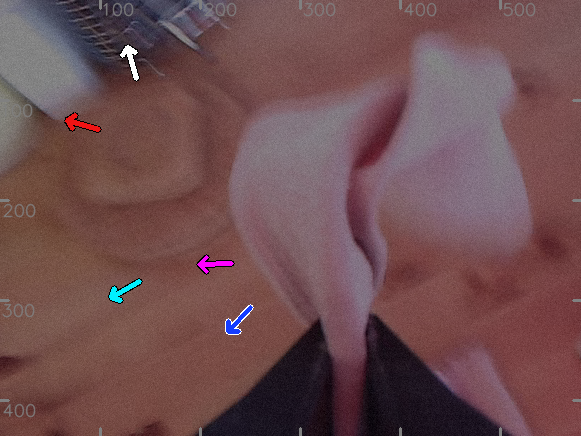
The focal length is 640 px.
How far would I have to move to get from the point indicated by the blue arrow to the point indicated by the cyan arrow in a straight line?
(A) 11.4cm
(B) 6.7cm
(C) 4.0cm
A
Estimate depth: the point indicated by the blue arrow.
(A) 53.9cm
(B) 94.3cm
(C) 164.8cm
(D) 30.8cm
A
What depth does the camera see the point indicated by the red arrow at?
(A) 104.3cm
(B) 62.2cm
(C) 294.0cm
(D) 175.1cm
B
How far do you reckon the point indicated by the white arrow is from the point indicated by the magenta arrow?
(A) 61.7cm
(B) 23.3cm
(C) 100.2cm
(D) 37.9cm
B
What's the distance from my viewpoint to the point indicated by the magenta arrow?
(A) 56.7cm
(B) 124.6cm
A
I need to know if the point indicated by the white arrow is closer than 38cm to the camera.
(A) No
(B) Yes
A
